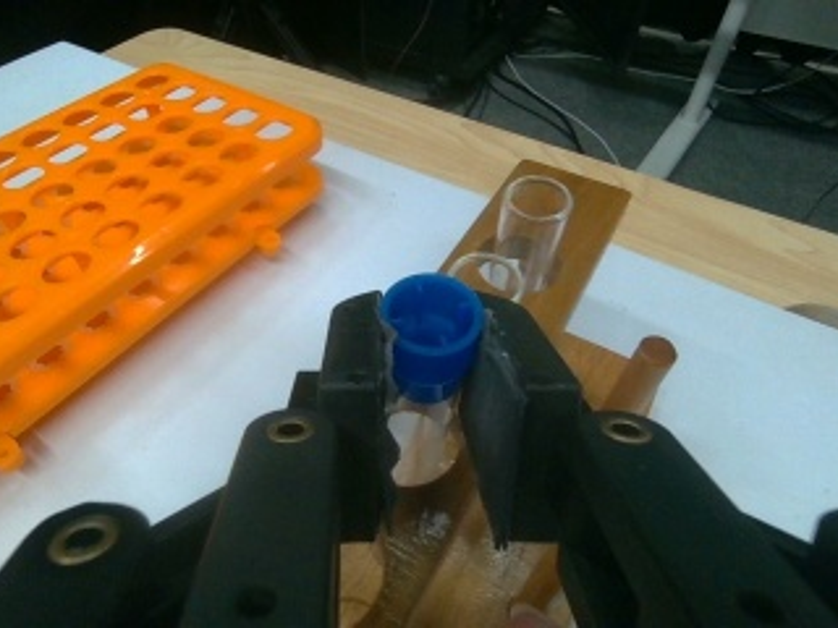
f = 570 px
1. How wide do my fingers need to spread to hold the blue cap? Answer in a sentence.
I'd put it at 1.2 centimetres.
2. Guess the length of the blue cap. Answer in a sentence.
My estimate is 1.9 centimetres.
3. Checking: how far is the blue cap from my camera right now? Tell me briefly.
Estimated at 8.6 centimetres.
